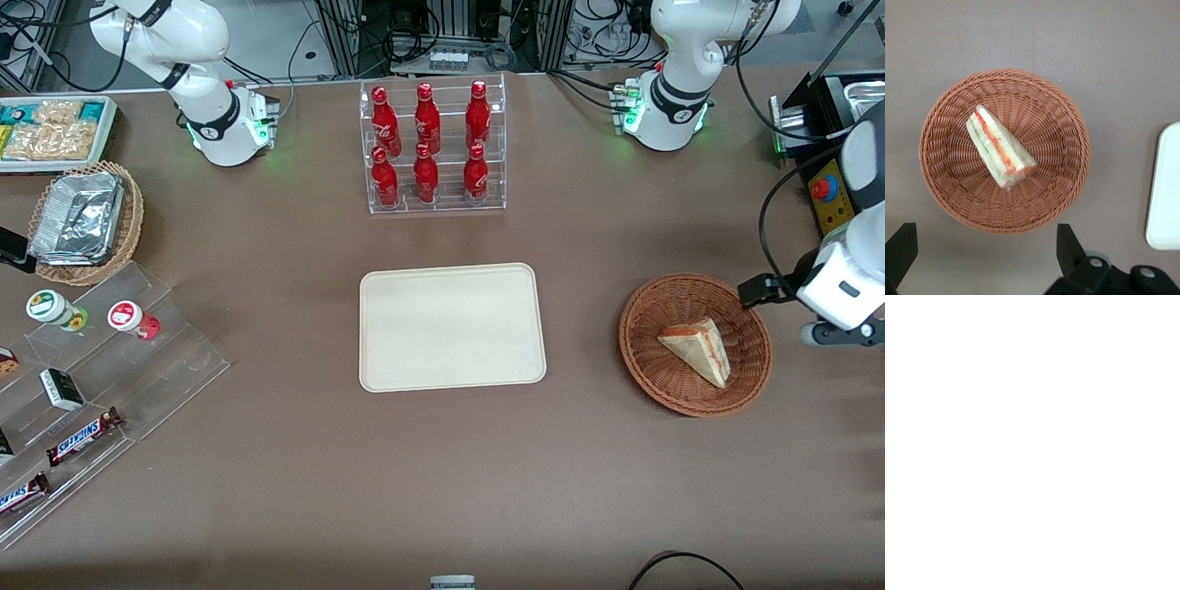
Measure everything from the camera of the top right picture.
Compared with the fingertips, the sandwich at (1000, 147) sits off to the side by 0.4 centimeters right.
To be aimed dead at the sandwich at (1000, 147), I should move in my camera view up.
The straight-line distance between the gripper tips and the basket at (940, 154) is 30.2 centimeters.
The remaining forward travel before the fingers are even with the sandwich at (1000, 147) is 19.7 centimeters.
